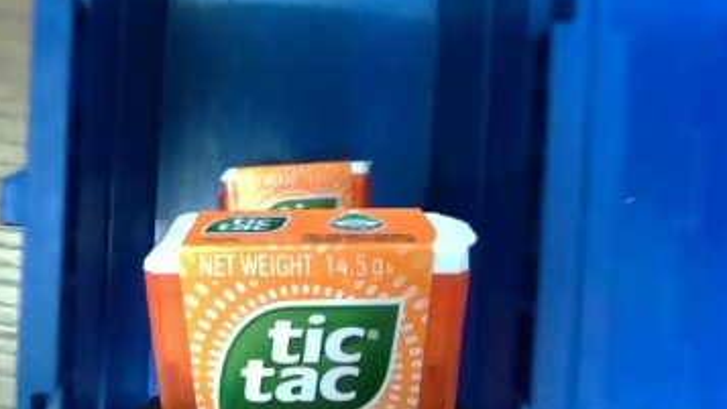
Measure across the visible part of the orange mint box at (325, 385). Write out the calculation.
Physical size ≈ 3.4 cm
Endpoints: (161, 385), (455, 385)
Apparent size = 455 − 161 = 294 px
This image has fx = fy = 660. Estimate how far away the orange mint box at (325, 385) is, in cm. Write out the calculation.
Distance = focal length × physical size / apparent size = 660 × 3.4 / 294 = 7.6 cm
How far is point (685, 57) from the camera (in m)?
0.194
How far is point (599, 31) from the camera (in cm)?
11.2
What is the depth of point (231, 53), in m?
0.190
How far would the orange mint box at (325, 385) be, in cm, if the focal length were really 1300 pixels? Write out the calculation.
Distance = focal length × physical size / apparent size = 1300 × 3.4 / 294 = 15.0 cm
